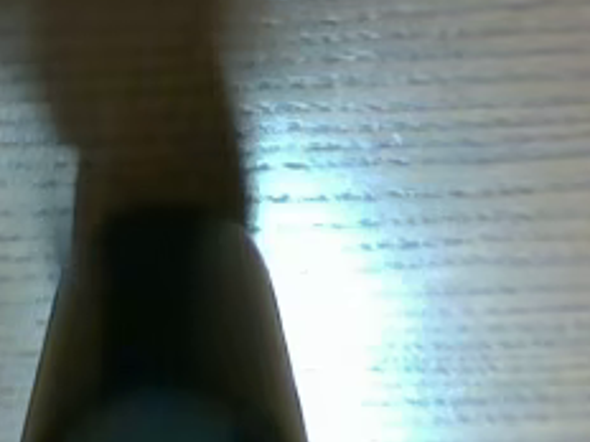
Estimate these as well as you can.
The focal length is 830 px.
From the camera's viewpoint, the closer of the point at (x=209, y=171) and the point at (x=214, y=435) is the point at (x=214, y=435).
The point at (x=352, y=334) lies at a distance from the point at (x=214, y=435) of about eight centimetres.
From the look of it, the point at (x=380, y=21) is thirteen centimetres from the camera.
In this image, the depth of the point at (x=385, y=212) is roughly fourteen centimetres.
Looking through the camera, the point at (x=347, y=367) is about sixteen centimetres away.
The point at (x=319, y=328) sits fifteen centimetres from the camera.
As the crow flies, the point at (x=380, y=21) to the point at (x=347, y=367) is six centimetres.
The distance of the point at (x=385, y=212) from the point at (x=209, y=171) is about three centimetres.
